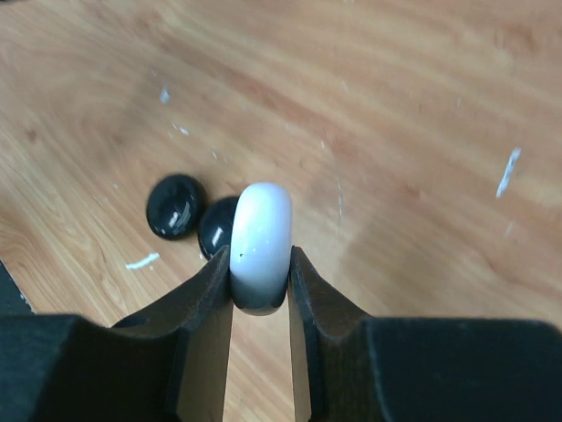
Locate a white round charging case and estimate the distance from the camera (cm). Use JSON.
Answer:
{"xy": [260, 239], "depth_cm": 11.4}

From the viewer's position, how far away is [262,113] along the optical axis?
0.252 metres

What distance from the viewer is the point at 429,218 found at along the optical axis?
196 mm

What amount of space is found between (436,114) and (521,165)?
0.052 m

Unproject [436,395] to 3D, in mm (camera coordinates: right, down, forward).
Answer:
(13, 16, 30)

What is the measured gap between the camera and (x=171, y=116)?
0.939 ft

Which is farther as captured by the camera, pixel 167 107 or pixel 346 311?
pixel 167 107

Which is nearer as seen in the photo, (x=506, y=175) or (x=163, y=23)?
(x=506, y=175)

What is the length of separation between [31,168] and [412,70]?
361mm

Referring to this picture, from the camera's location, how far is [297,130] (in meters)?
0.238

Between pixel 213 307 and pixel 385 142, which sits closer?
pixel 213 307

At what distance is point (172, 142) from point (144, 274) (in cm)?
10.5

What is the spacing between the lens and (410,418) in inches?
1.14

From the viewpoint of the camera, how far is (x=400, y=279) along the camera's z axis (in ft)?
0.647

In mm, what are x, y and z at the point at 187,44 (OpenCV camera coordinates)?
(-78, -139, 293)

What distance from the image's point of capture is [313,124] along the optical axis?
23.4cm

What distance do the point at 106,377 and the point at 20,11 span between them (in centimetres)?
53.3

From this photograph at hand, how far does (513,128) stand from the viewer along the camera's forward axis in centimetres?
18.7
